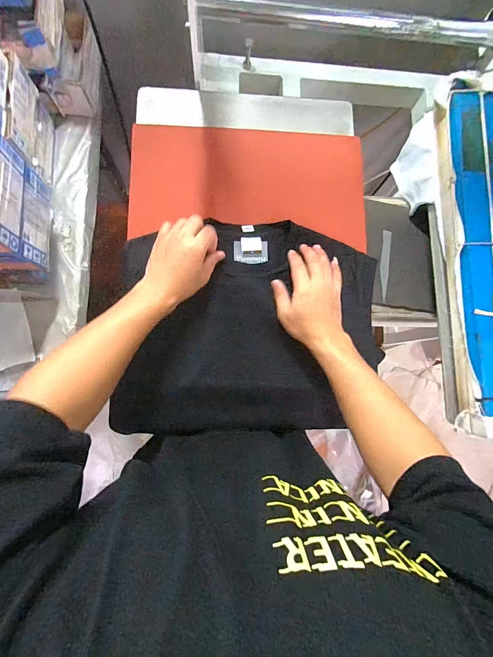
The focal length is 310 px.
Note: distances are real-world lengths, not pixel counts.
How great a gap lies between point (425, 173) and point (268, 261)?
367 mm

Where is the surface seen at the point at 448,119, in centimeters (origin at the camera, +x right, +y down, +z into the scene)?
(34.9, -36.1, 53.2)

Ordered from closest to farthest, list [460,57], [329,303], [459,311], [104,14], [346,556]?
[346,556]
[329,303]
[459,311]
[104,14]
[460,57]

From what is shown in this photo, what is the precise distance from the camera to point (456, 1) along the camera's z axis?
2.263 feet

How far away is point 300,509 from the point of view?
0.27 m

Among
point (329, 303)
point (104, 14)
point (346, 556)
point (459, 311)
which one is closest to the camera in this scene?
point (346, 556)

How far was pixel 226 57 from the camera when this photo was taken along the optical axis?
0.67 m

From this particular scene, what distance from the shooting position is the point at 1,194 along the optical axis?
1.328 feet

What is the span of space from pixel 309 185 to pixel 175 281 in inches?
11.87

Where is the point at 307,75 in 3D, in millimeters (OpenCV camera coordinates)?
(138, -576, 700)

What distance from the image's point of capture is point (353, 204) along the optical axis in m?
0.54

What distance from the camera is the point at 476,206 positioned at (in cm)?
50.5

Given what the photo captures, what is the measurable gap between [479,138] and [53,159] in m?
0.80

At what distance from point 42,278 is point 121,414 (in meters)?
0.33

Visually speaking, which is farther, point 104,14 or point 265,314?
point 104,14

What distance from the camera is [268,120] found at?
57.6 cm

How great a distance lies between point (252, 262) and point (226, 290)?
0.06m

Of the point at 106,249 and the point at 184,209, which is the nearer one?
the point at 184,209

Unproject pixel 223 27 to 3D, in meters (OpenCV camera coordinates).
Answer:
(-0.046, -0.619, 0.633)

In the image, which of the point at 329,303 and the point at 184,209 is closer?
the point at 329,303

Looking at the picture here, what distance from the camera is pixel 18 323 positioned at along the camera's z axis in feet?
1.90

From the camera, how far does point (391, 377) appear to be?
1.35 meters

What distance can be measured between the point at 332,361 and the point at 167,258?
261 millimetres
